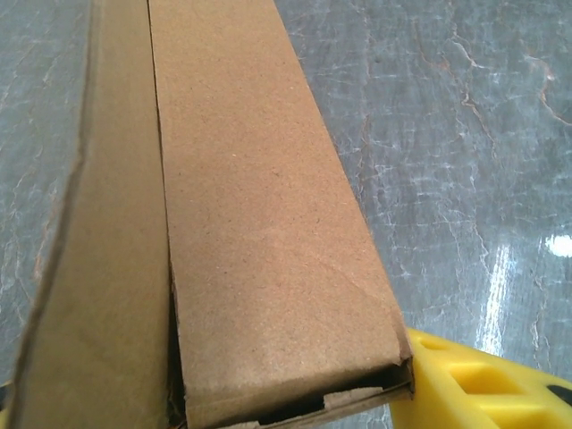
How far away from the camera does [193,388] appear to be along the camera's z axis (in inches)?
2.58

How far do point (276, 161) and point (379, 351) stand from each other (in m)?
0.05

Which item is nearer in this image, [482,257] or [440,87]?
[482,257]

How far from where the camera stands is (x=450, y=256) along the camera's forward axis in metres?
0.26

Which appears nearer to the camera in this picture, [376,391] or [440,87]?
[376,391]

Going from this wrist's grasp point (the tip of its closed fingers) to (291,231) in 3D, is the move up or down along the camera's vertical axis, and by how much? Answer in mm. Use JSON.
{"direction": "up", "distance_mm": 31}

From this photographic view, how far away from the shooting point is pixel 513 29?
0.34 m

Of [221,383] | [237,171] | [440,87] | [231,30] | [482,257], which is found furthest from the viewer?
[440,87]

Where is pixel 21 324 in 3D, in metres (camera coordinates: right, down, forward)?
(-0.197, 0.083, 0.264)

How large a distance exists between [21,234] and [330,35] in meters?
0.34

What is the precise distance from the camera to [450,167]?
11.35 inches

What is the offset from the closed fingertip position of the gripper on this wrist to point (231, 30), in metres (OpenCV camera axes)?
(-0.018, -0.096, 0.023)

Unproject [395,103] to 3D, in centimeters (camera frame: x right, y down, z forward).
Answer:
(10.3, -10.2, 31.8)

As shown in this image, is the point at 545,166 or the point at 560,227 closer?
the point at 560,227

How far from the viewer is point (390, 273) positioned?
0.26 meters

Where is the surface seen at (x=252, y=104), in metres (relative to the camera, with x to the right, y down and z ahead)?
(-0.009, -0.032, 0.102)

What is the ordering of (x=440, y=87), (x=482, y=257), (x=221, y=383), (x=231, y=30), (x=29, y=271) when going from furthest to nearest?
(x=440, y=87), (x=29, y=271), (x=482, y=257), (x=231, y=30), (x=221, y=383)

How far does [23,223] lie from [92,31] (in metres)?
0.23

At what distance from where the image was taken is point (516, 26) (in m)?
0.34

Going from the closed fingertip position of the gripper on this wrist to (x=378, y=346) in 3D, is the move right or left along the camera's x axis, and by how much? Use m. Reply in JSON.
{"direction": "right", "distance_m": 0.019}

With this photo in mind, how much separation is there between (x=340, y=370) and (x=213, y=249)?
37 mm

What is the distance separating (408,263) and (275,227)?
0.20 metres

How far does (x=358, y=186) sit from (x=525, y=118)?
0.524 feet

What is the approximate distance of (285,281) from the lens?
0.254 ft

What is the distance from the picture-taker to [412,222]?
0.894 ft

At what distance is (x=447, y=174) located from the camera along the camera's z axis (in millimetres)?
286

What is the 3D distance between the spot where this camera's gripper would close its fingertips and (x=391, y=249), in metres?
0.19
